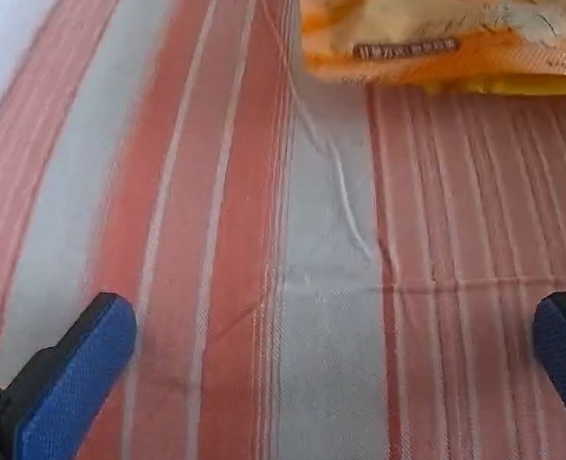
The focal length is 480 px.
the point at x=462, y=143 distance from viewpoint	13.3 cm
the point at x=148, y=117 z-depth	14.8 cm
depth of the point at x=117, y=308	10.8 cm
